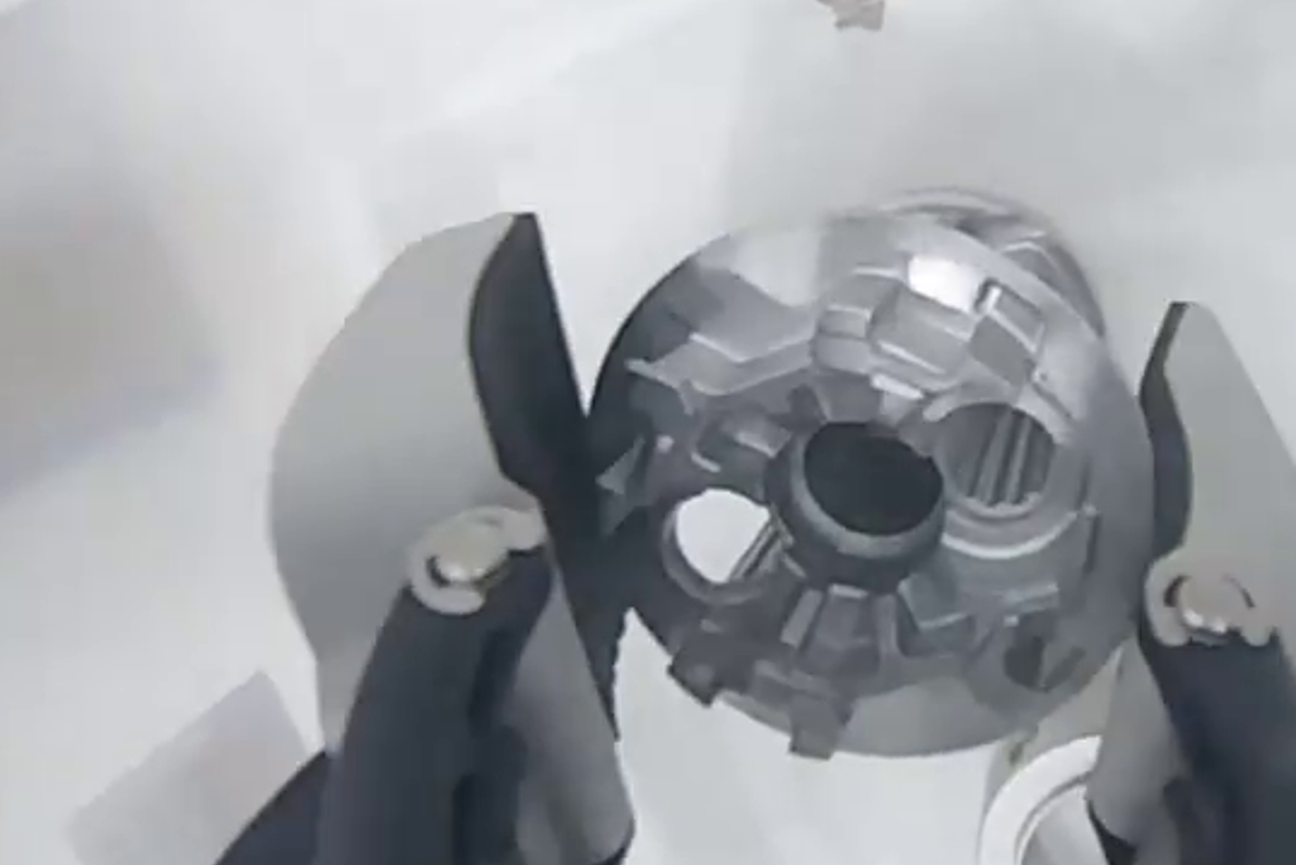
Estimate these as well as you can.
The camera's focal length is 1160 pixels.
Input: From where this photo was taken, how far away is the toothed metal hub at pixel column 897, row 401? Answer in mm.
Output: 107 mm
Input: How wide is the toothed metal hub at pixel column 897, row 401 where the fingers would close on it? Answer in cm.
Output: 5 cm
